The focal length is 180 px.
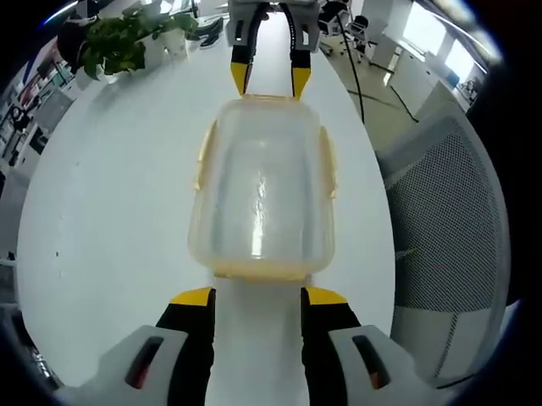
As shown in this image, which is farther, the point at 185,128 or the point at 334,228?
the point at 185,128

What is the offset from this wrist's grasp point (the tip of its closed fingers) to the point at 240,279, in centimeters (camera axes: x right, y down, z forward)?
(-2.3, 2.8, 5.2)

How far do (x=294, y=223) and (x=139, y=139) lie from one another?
291mm

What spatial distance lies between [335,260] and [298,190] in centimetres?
9.4

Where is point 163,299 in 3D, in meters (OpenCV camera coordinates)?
(-0.119, 0.111, 0.162)

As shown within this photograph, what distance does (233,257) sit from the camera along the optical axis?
0.17 meters

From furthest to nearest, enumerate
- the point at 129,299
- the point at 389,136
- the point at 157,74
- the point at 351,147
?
the point at 389,136 → the point at 157,74 → the point at 351,147 → the point at 129,299

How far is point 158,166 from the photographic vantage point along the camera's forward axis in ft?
0.73

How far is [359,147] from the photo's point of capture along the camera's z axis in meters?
0.25

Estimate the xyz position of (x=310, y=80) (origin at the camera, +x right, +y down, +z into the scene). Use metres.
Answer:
(0.097, -0.269, 0.313)

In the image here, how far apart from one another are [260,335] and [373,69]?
3.80 metres

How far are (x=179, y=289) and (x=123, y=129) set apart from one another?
0.33 m

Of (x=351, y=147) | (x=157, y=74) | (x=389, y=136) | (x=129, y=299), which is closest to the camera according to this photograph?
(x=129, y=299)

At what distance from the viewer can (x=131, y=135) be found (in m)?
0.25

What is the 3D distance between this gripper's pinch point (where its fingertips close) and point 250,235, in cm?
6.4

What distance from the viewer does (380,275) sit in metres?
0.18

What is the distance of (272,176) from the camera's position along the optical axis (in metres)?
0.22

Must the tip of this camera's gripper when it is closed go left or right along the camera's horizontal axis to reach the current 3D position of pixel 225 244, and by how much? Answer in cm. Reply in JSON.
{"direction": "left", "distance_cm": 3.8}

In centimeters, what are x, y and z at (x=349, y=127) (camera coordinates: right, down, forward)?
(14.4, -13.3, 26.4)

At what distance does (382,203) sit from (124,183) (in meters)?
0.38

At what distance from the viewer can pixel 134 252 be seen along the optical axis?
0.587 feet

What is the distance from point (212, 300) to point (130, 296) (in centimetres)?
16.9

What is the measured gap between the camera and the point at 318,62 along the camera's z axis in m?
0.36

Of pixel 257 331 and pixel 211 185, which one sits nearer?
pixel 257 331

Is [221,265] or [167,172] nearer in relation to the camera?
[221,265]

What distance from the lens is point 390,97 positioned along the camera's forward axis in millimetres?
1759

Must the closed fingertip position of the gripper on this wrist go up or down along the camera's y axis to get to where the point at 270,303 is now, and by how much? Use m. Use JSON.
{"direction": "down", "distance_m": 0.053}
